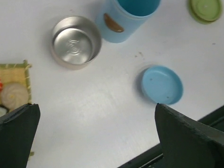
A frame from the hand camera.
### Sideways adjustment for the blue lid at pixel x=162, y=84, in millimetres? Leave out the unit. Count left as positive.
-175

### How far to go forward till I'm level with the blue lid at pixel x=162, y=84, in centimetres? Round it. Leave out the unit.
27

